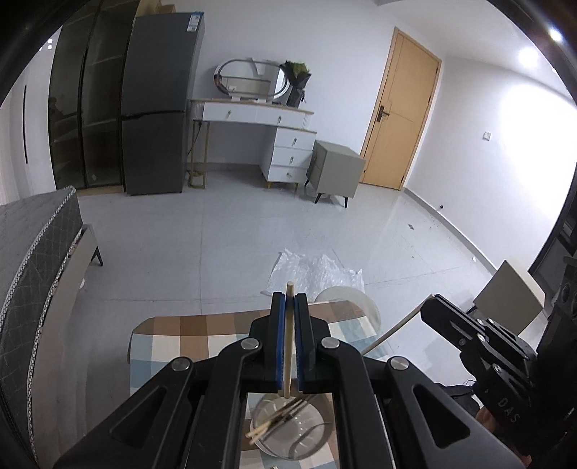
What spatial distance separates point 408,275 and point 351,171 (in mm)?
932

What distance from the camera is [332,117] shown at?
1.976 meters

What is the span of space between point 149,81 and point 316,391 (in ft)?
5.421

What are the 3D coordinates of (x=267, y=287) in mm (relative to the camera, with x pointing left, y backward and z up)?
(96, -1030, -193)

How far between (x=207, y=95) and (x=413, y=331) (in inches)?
89.91

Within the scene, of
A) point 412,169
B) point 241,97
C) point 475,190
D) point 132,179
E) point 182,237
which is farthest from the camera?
point 412,169

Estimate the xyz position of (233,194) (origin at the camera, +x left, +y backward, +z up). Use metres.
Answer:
(0.425, -1.689, 0.403)

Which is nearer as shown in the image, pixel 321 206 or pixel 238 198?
pixel 238 198

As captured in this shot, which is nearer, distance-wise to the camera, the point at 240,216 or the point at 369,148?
the point at 240,216

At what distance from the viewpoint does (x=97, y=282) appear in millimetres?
769

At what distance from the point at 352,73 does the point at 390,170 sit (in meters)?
1.403

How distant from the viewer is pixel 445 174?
218.9 centimetres

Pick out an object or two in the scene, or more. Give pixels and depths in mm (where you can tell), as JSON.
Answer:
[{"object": "grey bed", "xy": [32, 260]}, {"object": "white dressing table", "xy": [260, 119], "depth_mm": 1422}, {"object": "wooden door", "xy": [400, 115], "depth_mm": 2136}, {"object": "grey cabinet", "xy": [335, 170], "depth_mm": 1664}, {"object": "dark fridge", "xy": [159, 108], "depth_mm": 1071}]

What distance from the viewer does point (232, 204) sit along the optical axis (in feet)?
5.144

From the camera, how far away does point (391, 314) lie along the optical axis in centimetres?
102.6

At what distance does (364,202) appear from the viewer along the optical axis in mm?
2141

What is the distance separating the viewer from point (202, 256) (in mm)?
1094

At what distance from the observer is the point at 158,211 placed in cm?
132.0
